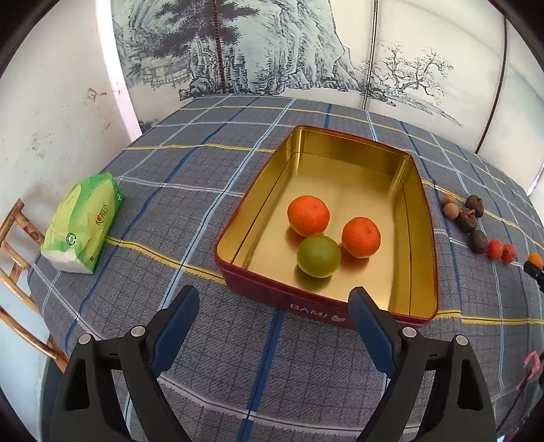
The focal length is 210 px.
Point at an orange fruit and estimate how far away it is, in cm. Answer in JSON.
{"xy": [308, 215], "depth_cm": 18.9}
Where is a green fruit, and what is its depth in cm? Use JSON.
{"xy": [318, 255], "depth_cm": 16.4}
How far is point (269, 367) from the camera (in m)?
0.137
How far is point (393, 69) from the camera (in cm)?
42.8
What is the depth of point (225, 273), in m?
0.147
